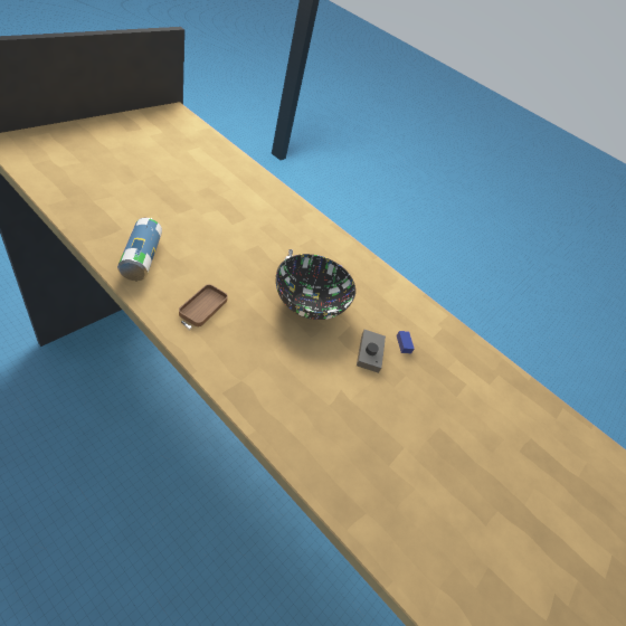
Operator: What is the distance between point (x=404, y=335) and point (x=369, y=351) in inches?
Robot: 4
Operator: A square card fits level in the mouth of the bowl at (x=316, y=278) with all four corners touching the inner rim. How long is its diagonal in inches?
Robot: 6
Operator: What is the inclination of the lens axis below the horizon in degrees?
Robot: 46
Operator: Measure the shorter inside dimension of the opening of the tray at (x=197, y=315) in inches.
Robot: 2
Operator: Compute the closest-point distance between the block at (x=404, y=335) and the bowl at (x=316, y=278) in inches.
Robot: 5
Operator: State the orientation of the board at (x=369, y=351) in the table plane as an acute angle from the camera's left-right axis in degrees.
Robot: 78
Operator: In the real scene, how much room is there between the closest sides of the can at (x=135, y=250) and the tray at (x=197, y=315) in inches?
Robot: 4
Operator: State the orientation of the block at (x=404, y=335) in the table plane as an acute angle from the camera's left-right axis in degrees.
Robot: 84
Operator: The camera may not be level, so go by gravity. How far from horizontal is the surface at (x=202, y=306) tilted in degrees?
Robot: 1
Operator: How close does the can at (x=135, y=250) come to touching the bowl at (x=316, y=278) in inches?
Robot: 9
